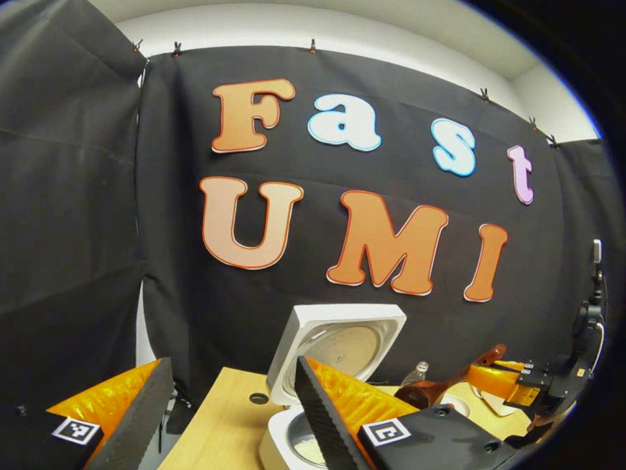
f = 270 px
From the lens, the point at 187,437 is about 37.4 cm away.
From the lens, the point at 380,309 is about 39.8 cm away.
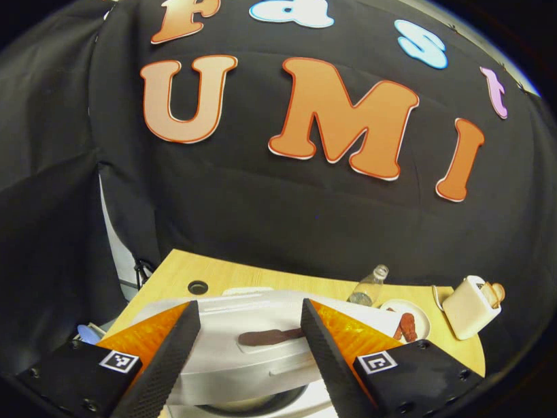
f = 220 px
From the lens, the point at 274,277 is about 62.3 cm away.
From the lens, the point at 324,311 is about 13.0 cm away.
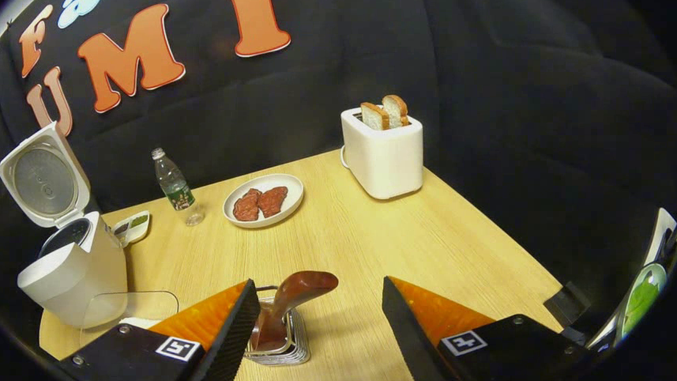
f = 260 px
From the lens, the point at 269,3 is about 49.7 cm away.
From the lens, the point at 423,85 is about 75.5 cm away.
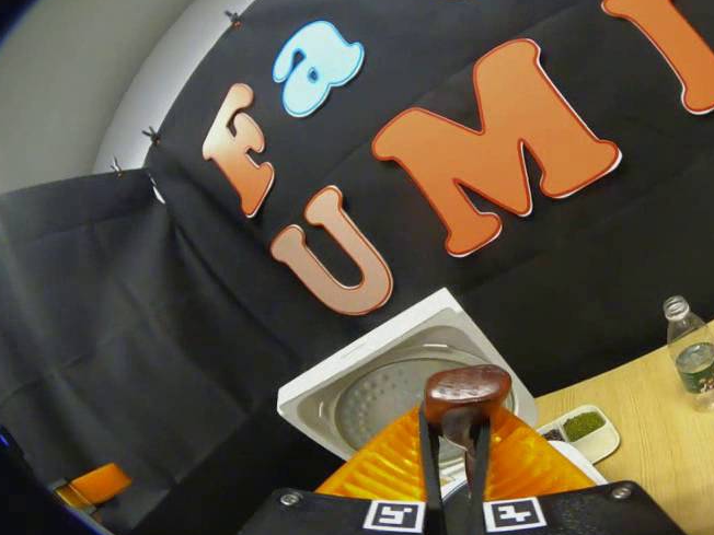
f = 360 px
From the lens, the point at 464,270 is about 65.2 cm away.
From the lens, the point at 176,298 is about 90.8 cm away.
